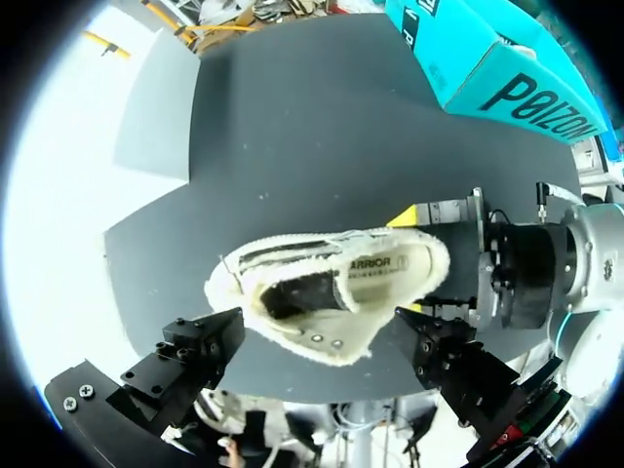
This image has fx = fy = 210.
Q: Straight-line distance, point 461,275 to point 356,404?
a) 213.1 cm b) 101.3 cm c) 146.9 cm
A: b
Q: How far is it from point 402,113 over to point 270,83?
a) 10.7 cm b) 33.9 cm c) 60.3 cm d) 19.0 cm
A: d
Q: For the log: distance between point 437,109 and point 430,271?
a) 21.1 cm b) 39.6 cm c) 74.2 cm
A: a
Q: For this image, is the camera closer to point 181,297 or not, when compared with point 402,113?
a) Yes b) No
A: b
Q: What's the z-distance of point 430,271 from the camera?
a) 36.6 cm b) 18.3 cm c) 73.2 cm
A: b
